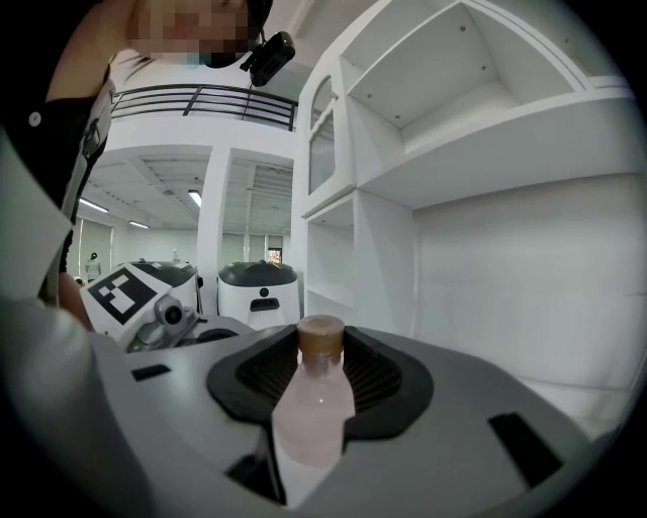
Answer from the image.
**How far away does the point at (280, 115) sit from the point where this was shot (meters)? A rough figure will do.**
1.83 meters, roughly.

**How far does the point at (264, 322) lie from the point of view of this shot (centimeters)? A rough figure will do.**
I'd say 83 centimeters.

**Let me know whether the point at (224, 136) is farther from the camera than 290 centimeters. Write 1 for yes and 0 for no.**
0

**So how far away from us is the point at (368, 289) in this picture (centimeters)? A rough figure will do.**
That's 32 centimeters.

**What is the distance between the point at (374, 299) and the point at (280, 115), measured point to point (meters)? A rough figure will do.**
2.81 meters

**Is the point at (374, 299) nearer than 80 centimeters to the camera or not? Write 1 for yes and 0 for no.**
1

